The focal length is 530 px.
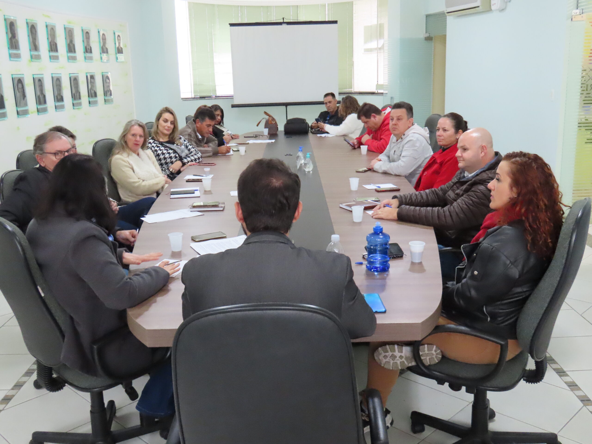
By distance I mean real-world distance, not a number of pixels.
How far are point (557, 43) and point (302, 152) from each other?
97.5 inches

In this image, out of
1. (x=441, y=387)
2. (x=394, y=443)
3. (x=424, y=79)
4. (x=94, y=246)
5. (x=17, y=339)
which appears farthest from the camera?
(x=424, y=79)

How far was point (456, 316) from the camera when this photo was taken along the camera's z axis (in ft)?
6.01

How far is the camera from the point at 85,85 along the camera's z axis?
605cm

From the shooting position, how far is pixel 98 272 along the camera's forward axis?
5.38ft

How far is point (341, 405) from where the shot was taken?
106 centimetres

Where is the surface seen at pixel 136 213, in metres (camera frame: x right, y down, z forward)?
(-1.11, -0.06, 3.66)

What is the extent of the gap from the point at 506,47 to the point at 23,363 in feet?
17.6

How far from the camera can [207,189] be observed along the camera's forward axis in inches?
139

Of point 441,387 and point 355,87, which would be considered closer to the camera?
point 441,387

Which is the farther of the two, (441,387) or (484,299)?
(441,387)

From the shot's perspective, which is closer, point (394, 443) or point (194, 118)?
point (394, 443)

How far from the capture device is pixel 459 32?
6.92 m

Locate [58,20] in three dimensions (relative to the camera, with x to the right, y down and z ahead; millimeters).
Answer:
(-2427, -2067, 5422)

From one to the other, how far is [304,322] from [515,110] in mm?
5274

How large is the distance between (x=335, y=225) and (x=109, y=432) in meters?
1.34

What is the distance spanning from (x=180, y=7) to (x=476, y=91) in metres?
5.28

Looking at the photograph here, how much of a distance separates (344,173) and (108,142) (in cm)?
186

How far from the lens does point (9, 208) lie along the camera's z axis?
263 cm

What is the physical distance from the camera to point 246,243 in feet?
4.14

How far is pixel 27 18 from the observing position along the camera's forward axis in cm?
479

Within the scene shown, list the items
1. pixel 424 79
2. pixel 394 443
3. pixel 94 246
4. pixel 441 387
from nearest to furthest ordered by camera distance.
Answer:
pixel 94 246, pixel 394 443, pixel 441 387, pixel 424 79

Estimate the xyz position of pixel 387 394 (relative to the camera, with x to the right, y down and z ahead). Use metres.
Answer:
(0.33, 0.63, 1.93)
